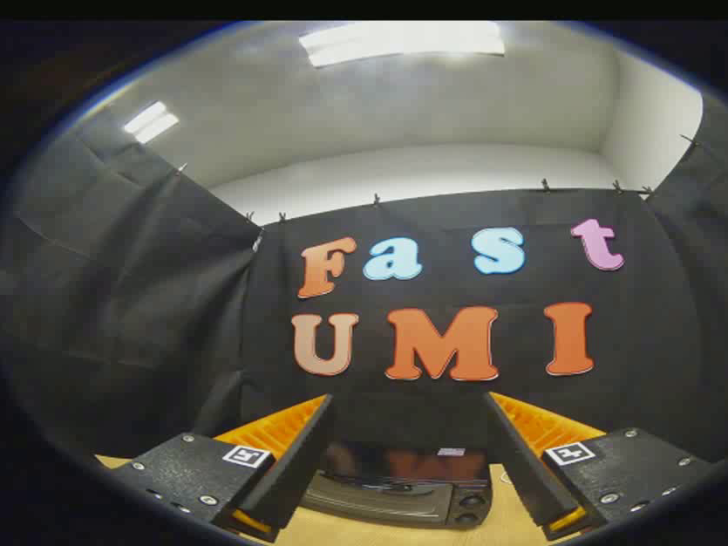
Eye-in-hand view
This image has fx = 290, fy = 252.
Tell me how far into the scene point column 385, row 301 sits, measured from the camera.

104.1 centimetres.

For point column 188, row 329 and point column 616, row 308, which is farther from the camera?

Point column 188, row 329.

camera to point column 282, row 187 distance pls

238.6 centimetres.

What's the front-to-back distance from point column 568, row 383 to point column 279, row 188, relative to the camera?

175.5 centimetres.

What is the Euclidean distance between point column 568, row 383 and point column 279, row 188?

256.3 centimetres.

Can you tell how far point column 475, row 170 is from the camera?

186.4 centimetres.

